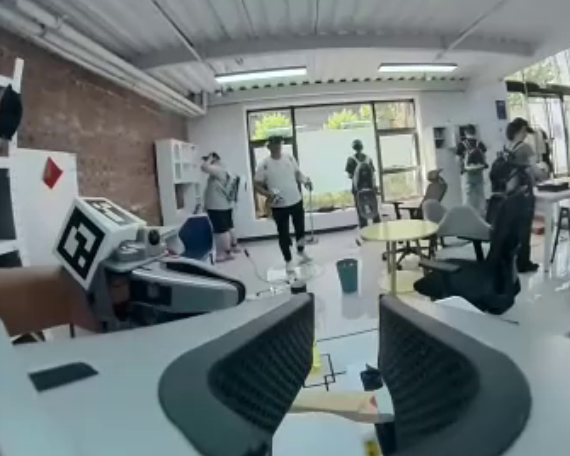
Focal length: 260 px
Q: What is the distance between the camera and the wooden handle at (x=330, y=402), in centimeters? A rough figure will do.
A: 32
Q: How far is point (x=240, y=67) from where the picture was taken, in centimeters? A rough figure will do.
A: 337
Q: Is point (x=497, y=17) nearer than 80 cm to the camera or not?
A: no
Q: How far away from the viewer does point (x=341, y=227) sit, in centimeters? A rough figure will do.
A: 473
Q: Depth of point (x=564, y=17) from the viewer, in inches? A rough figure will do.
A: 49
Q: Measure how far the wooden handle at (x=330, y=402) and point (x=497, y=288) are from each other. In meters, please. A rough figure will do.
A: 1.32
